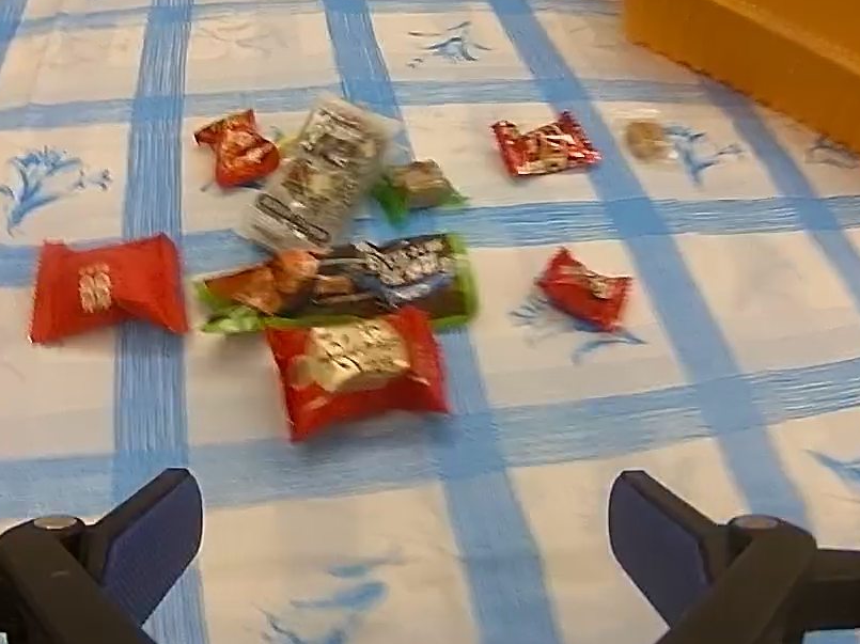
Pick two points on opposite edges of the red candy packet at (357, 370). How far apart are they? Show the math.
Actual size ≈ 6.1 cm
Endpoints: (281, 385), (439, 354)
Size in the image = sqrt((439 - 281)^2 + (385 - 354)^2) = 161 px
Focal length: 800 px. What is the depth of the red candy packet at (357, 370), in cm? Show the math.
Distance = focal length * actual size / size in the image = 800 * 6.1 / 161 = 30.3 cm
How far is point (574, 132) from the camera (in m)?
0.414
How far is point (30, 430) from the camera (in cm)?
27.8
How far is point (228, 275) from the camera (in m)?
0.340
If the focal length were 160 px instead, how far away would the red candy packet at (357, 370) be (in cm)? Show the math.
Distance = focal length * actual size / size in the image = 160 * 6.1 / 161 = 6.1 cm
